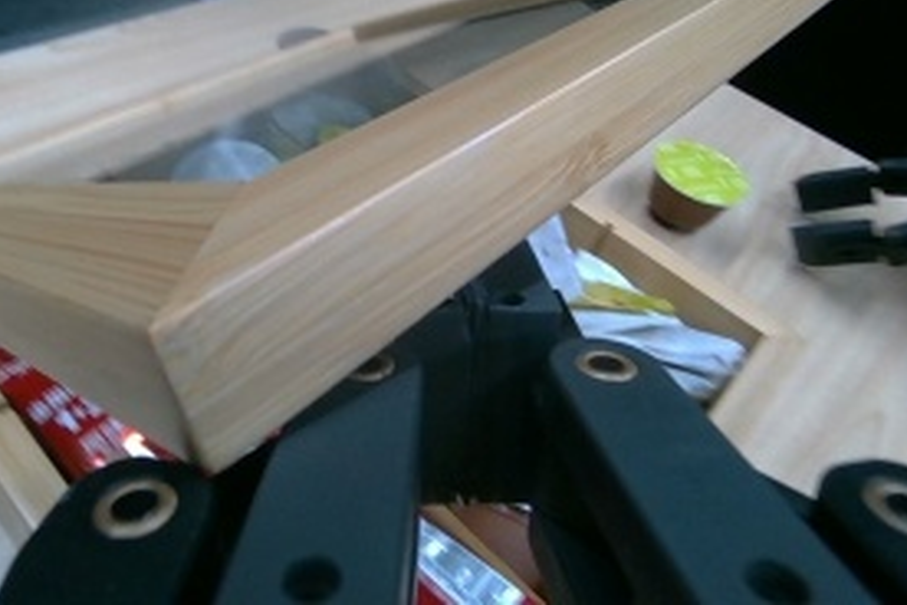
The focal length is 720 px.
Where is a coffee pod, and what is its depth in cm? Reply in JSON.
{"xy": [698, 179], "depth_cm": 38.4}
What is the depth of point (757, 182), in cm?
45.6
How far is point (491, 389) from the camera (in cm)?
8.1
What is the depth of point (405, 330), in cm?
8.1
